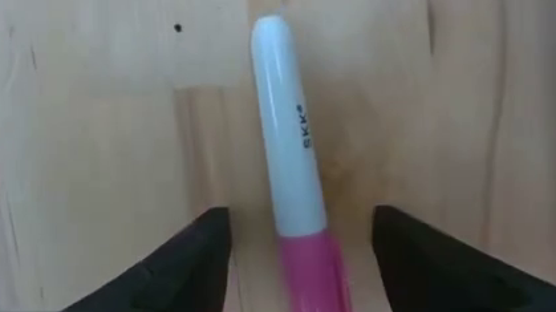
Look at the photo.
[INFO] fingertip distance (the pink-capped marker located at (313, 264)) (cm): 2.1
